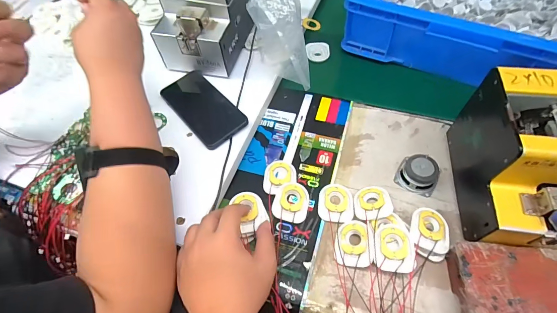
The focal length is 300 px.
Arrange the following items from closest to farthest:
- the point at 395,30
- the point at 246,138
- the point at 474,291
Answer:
the point at 474,291
the point at 246,138
the point at 395,30

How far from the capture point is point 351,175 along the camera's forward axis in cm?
45.8

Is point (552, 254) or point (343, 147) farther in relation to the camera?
point (343, 147)

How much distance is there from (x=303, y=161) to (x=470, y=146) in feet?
0.761

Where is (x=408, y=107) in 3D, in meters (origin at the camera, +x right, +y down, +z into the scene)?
(0.285, -0.108, 0.656)

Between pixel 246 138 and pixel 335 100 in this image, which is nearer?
pixel 246 138

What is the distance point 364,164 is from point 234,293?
0.273 metres

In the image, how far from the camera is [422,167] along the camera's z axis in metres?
0.425

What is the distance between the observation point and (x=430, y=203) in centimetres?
42.4

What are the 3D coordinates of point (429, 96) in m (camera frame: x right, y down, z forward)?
(0.311, -0.124, 0.617)

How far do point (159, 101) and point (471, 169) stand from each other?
1.603 ft

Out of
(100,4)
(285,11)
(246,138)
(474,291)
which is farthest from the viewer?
(246,138)

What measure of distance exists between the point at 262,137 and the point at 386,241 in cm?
24.9

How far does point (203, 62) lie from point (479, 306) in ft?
1.694

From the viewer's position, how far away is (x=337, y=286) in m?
0.372

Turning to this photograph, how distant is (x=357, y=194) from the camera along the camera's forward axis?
1.409 ft

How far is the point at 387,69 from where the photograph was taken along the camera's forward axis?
0.610 m

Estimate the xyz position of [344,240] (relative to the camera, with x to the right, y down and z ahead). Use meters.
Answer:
(0.086, 0.110, 0.393)

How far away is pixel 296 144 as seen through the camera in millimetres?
494

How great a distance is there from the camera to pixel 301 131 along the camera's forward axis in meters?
0.506

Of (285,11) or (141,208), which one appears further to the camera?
(285,11)

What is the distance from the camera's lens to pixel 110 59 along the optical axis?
36.4 cm

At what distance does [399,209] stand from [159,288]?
322mm
